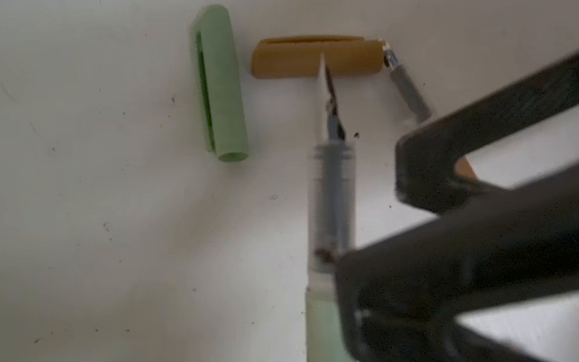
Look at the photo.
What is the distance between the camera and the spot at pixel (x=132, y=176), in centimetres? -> 16.2 centimetres.
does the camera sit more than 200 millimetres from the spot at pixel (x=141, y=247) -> No.
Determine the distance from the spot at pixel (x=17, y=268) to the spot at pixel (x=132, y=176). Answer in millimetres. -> 50 millimetres.
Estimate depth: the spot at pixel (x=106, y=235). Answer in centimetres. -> 15.6 centimetres.
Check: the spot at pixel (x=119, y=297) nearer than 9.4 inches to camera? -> Yes.
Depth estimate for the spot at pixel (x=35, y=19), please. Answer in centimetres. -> 17.1 centimetres.
